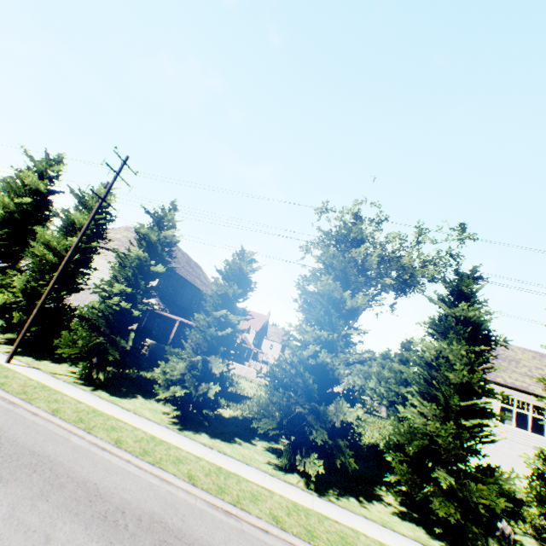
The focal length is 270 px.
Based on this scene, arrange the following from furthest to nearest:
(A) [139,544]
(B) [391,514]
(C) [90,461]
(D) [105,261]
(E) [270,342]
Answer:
(E) [270,342], (D) [105,261], (B) [391,514], (C) [90,461], (A) [139,544]

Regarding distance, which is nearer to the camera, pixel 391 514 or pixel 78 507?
pixel 78 507

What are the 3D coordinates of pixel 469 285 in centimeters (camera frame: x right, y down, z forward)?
(865, 54, 1201)

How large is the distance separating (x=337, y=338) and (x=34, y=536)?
33.9 ft

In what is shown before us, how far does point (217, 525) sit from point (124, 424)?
18.2ft

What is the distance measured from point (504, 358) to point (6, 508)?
1163 inches

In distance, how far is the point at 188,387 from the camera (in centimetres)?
1219

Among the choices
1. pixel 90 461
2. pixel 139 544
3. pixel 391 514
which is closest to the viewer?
pixel 139 544

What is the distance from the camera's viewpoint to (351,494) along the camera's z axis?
1114 centimetres

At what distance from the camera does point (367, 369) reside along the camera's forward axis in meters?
66.6

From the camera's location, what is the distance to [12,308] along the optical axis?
14469 millimetres

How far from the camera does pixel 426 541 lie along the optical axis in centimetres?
935

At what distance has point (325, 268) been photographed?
14.0 m

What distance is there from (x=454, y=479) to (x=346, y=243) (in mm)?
10548

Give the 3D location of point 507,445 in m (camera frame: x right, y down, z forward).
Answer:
(15.66, 11.55, 18.25)

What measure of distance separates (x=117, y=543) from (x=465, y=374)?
11630 mm

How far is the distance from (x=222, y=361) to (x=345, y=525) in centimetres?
732

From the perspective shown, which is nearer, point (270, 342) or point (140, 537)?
point (140, 537)

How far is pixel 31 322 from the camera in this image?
42.4ft

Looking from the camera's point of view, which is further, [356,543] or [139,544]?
[356,543]

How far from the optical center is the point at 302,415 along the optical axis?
12117mm

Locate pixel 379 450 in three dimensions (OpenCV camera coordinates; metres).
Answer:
(6.59, 10.98, 16.94)

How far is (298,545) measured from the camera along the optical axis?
6781mm
